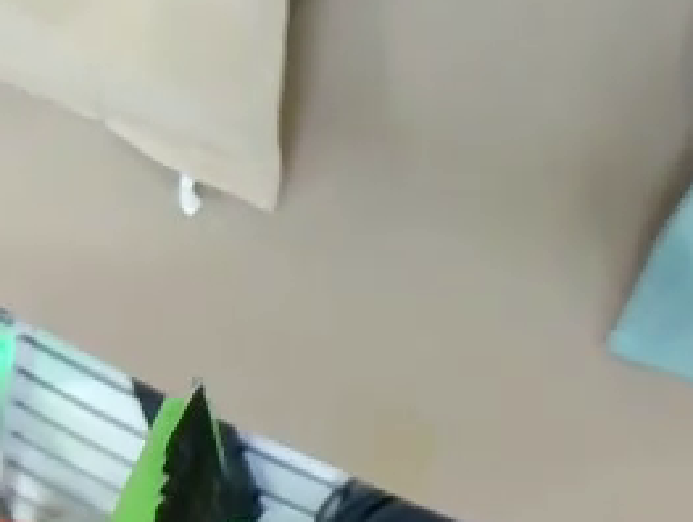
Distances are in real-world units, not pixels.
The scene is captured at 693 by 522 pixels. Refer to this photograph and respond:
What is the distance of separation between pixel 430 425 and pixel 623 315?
10.3 centimetres

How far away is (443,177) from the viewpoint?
38.0 centimetres

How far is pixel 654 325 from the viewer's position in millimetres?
369

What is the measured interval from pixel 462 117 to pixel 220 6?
10.6 centimetres

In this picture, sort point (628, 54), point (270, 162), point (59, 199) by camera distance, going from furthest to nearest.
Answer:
point (59, 199), point (270, 162), point (628, 54)

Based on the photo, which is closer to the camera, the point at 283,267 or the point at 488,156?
the point at 488,156

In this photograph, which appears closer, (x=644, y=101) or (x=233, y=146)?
(x=644, y=101)

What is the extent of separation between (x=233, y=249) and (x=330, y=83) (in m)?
0.090

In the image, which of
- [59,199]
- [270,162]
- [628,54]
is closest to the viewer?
[628,54]

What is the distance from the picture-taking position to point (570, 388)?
39.5 centimetres

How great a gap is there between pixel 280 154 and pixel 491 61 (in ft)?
0.321

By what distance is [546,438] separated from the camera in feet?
1.337

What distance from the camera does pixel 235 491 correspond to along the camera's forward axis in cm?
65.1

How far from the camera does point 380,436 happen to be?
0.433m

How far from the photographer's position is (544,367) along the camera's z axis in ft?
1.298

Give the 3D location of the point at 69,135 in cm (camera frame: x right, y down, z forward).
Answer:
(-13.0, -5.6, 43.2)

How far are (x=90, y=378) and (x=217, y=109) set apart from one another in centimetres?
34.1

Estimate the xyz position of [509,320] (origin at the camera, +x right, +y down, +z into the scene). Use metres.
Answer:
(0.067, 0.025, 0.393)

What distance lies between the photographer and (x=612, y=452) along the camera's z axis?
40.0 cm

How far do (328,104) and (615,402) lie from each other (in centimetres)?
17.3

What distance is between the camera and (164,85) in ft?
1.277

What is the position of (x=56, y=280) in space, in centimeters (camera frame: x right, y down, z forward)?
(-14.5, 1.2, 46.4)

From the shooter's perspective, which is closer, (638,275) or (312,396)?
(638,275)
